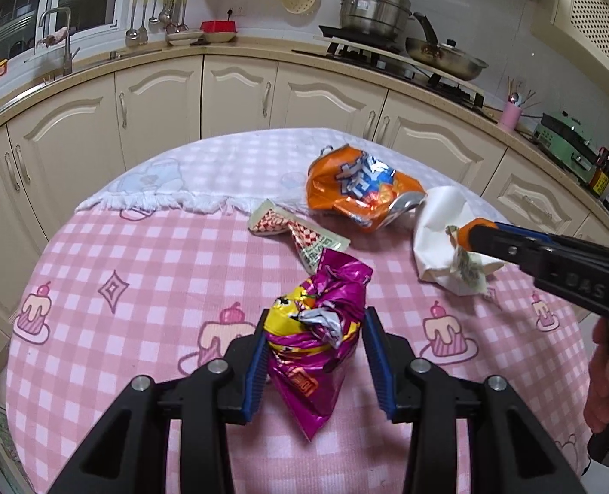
how about the point at 188,131, is it farther than 210 centimeters from the camera
Reply YES or NO.
Answer: NO
The point at 277,309 or the point at 100,145: which one is nearer the camera?
Answer: point at 277,309
Need to know the nearer one: the point at 464,271 or the point at 363,324.
Answer: point at 363,324
For this photo, is the point at 139,387 or the point at 506,99 closer to the camera?
Answer: point at 139,387
The point at 139,387 to the point at 100,145, how far? Report lengths in centimetres. Roughly is fine. Number only.
Answer: 102
